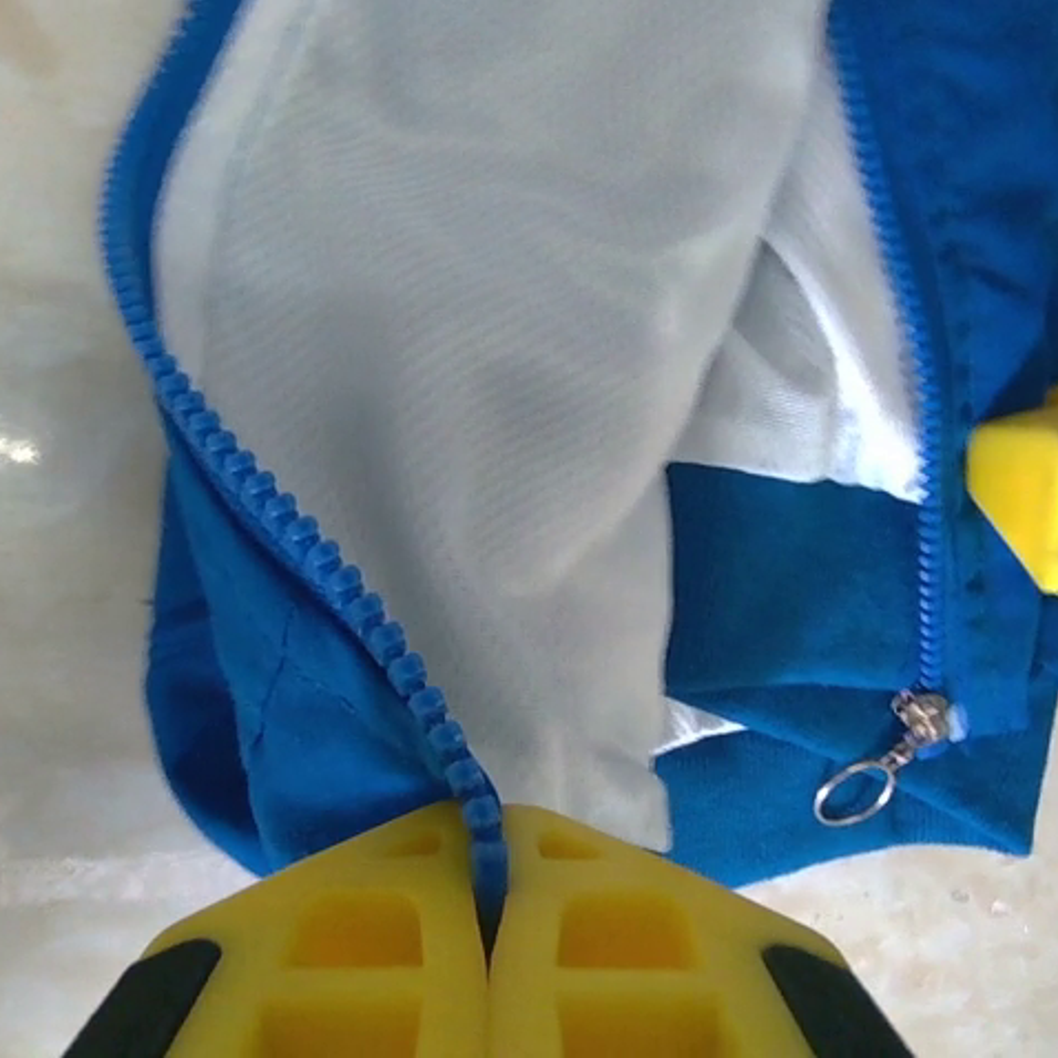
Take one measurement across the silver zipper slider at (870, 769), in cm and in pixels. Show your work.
Physical size: about 4.1 cm
Edges: (817, 819), (945, 701)
Apparent size = sqrt((945 - 817)^2 + (819 - 701)^2) = 174 px
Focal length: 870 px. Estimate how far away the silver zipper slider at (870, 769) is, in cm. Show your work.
Distance from the camera = focal length * physical size / apparent size = 870 * 4.1 / 174 = 20.5 cm
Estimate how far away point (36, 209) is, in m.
0.146
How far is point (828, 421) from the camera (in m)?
0.170
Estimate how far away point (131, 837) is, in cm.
16.1
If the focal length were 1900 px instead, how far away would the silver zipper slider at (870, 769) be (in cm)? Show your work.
Distance from the camera = focal length * physical size / apparent size = 1900 * 4.1 / 174 = 44.8 cm
